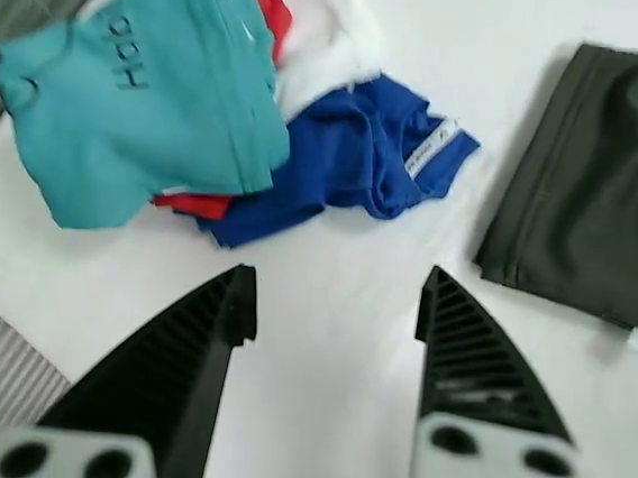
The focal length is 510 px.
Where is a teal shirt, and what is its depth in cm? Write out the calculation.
Pixel: (144, 85)
Endpoints: (14, 131), (273, 64)
Apparent span = √((273 − 14)² + (131 − 64)²) = 268 px
Physical span ≈ 16.3 cm
Depth = focal length × physical span / apparent span = 510 × 16.3 / 268 = 31.0 cm
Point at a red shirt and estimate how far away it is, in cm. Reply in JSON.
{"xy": [269, 9], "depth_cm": 35.9}
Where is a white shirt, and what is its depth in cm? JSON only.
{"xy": [331, 35], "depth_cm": 35.4}
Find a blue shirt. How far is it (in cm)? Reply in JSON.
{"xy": [346, 164], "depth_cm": 31.6}
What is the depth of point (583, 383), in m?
0.27
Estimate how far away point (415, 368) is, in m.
0.29
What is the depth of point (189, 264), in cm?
35.9
